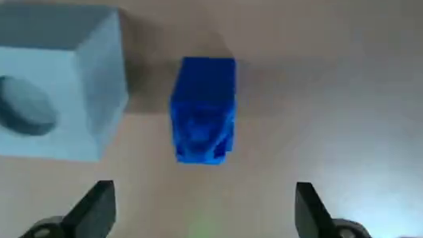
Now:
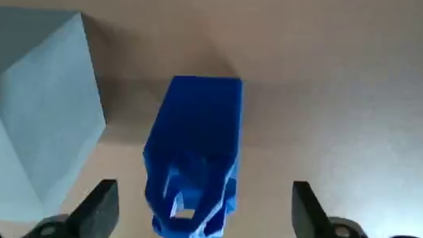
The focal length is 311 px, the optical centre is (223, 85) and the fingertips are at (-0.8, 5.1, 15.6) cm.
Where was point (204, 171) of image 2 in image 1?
[210, 119]
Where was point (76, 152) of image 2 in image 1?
[112, 114]
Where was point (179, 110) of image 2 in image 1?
[193, 78]
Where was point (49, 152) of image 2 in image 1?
[99, 108]
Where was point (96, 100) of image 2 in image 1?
[122, 78]
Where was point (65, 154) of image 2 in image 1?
[106, 113]
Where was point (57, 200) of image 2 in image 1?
[102, 146]
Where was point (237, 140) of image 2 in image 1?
[233, 100]
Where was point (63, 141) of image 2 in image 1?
[105, 103]
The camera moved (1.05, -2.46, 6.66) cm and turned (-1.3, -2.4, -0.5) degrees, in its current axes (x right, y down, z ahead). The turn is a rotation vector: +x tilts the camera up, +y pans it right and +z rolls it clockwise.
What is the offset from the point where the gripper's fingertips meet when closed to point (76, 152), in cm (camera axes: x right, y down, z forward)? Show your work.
In image 1: (112, 114)
Lens distortion: small
Corrected for the turn = (112, 114) rotated by (1.3, 2.4, 0.5) degrees = (126, 106)
Shift in x = 126 - 76 = 50 px
Pixels from centre = 126 - 223 = -97 px
Depth = (focal length · move right - pixels from centre · move ahead) / shift = (311 · 1.05 - (-97) · 6.66) / 50 = (326.55 - (-646.02)) / 50 = 972.57 / 50 = 19.5 cm
Right of the camera = (x - centre x) · depth / focal length = (76 - 223) · 19.5 / 311 = -9.2 cm
Down from the camera = (y - centre y) · depth / focal length = (152 - 85) · 19.5 / 311 = 4.2 cm
From the fingertips = (right, down, depth) - fingertips = (-9.2, 4.2, 19.5) - (-0.8, 5.1, 15.6) = (-8.4, -0.9, 3.9) cm
Would closing now pinch that exact spot? no
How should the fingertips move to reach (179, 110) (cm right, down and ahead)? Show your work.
In image 1: (193, 78)
Lens distortion: small
Corrected for the turn = (193, 78) rotated by (1.3, 2.4, 0.5) degrees = (206, 71)
Shift in y = 71 - 110 = -39 px
Pixels from centre = 71 - 85 = -14 px
Depth = (focal length · move down - pixels from centre · move ahead) / shift = (311 · (-2.46) - (-14) · 6.66) / (-39) = (-765.06 - (-93.24)) / (-39) = -671.82 / (-39) = 17.2 cm
Right of the camera = (x - centre x) · depth / focal length = (179 - 223) · 17.2 / 311 = -2.4 cm
Down from the camera = (y - centre y) · depth / focal length = (110 - 85) · 17.2 / 311 = 1.4 cm
From the fingertips = (right, down, depth) - fingertips = (-2.4, 1.4, 17.2) - (-0.8, 5.1, 15.6) = (-1.6, -3.7, 1.6) cm
Would closing now pinch that exact spot? no
